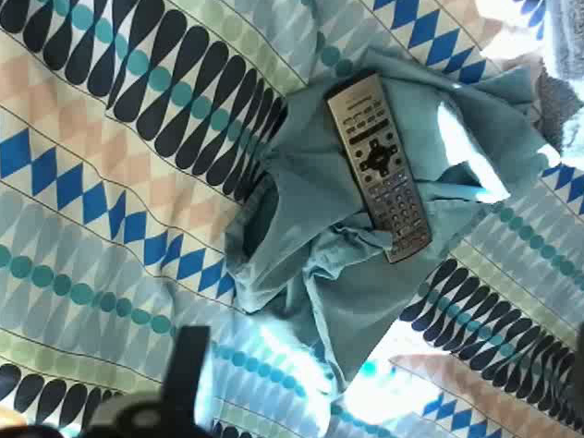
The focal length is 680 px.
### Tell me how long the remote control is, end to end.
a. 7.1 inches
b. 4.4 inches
a. 7.1 inches

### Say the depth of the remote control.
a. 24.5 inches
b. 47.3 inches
a. 24.5 inches

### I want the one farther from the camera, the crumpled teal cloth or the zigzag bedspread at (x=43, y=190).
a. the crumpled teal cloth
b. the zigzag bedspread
a. the crumpled teal cloth

